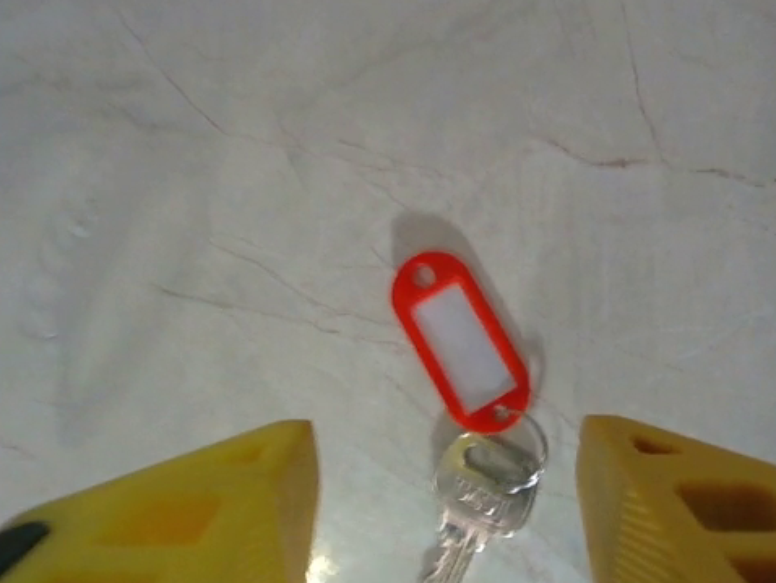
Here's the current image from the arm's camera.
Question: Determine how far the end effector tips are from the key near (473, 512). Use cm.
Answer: Approximately 7.7 cm

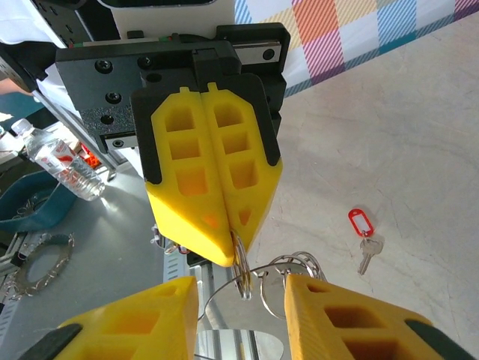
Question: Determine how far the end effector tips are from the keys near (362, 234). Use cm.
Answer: Approximately 34.9 cm

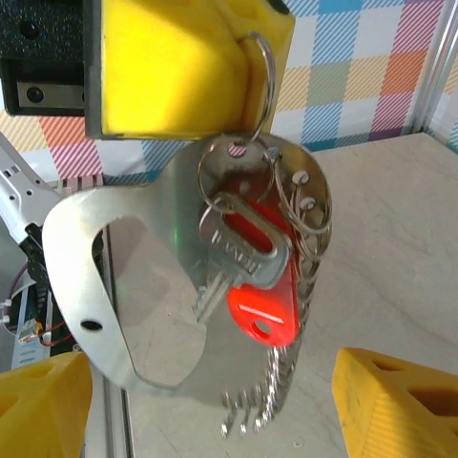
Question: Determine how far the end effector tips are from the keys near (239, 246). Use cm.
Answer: Approximately 3.2 cm

